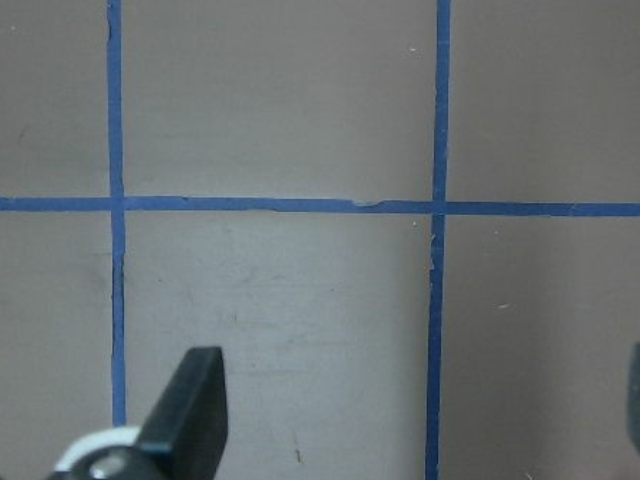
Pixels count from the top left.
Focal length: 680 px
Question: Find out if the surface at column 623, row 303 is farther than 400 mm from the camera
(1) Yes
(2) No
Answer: (1)

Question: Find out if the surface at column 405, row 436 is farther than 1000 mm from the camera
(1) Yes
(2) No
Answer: (2)

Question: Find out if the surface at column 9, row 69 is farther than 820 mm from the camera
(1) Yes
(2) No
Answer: (2)

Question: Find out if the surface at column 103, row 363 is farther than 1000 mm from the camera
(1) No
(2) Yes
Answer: (1)

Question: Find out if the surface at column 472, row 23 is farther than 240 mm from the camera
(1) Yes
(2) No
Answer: (1)

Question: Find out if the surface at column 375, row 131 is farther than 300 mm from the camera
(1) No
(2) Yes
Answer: (2)

